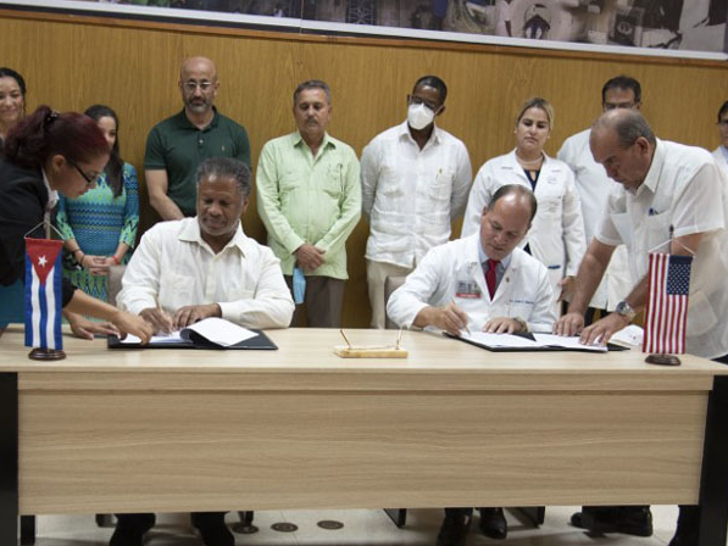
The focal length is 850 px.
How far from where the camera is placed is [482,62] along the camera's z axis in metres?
5.10

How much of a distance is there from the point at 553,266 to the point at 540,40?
1577 millimetres

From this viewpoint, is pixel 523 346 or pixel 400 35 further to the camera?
pixel 400 35

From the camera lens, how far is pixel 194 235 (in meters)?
3.00

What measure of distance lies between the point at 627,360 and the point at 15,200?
72.8 inches

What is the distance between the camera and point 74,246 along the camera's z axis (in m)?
4.20

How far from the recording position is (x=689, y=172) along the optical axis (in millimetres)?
2896

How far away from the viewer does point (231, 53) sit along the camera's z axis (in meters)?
4.78

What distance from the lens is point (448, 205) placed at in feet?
15.1

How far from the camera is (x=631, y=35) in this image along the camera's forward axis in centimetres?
529

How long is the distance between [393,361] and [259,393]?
0.41 metres

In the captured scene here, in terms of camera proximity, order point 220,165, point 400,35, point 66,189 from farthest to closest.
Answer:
point 400,35 > point 220,165 > point 66,189

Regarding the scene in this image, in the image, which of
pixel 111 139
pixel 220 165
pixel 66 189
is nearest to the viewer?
pixel 66 189

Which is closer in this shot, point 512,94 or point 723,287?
point 723,287

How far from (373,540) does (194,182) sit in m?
2.10

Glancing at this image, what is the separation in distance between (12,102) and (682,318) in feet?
10.6

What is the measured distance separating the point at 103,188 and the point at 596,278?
8.00 ft

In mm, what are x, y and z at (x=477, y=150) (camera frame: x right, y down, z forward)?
(684, -739, 5145)

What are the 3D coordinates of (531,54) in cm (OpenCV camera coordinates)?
(100, -131, 512)

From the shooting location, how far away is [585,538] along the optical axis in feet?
10.7

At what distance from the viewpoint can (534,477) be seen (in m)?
2.45

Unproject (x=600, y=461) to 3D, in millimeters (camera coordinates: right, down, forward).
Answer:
(694, 552, 2499)

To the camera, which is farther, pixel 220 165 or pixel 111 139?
pixel 111 139
